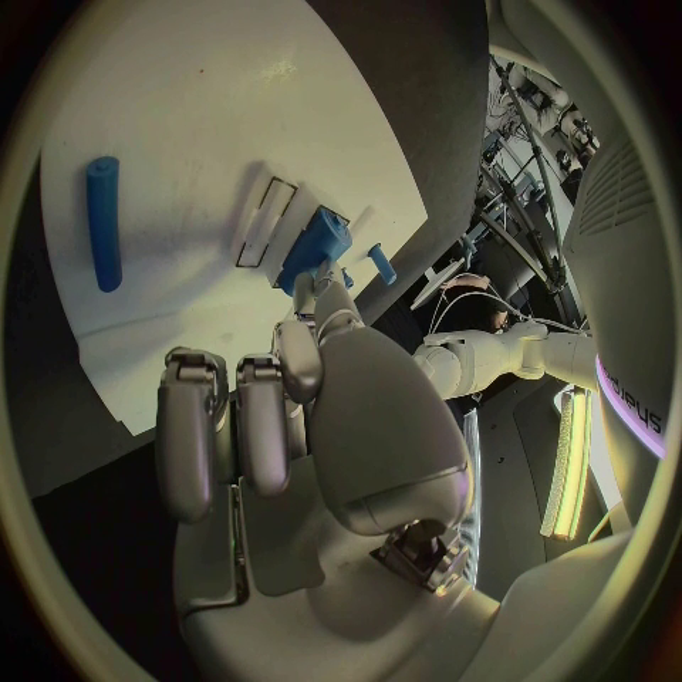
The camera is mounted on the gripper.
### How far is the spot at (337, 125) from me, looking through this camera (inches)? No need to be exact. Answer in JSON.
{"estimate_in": 3}

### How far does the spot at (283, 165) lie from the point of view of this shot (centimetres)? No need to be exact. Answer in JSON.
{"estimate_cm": 9}

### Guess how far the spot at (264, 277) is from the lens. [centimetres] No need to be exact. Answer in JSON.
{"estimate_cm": 16}

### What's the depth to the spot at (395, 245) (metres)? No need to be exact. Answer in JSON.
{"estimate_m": 0.28}

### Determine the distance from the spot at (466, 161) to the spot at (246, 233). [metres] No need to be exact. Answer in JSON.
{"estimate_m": 0.31}

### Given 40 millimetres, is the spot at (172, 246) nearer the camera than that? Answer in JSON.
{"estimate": false}

